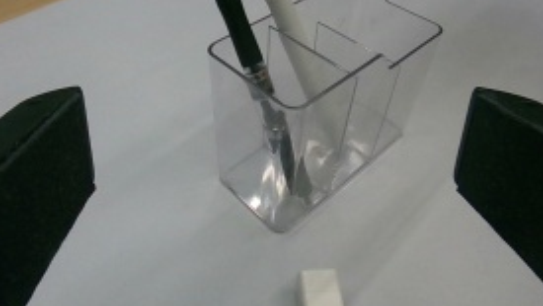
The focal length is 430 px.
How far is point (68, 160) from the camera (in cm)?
8.3
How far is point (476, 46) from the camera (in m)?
0.375
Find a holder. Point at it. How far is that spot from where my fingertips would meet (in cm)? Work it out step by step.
Where the fingertips would meet: pixel (284, 150), depth ≈ 11.2 cm
Holder: pixel (301, 135), depth ≈ 18.9 cm
Ahead = object depth − fingertip depth = 18.9 − 11.2 = 7.7 cm
Right of the fingertips ≈ 1.5 cm
Down from the fingertips ≈ -0.2 cm
Straight-line distance = √(ahead² + right² + down²) = √(7.7² + 1.5² + (-0.2)²) = 7.8 cm
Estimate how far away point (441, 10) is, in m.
0.415
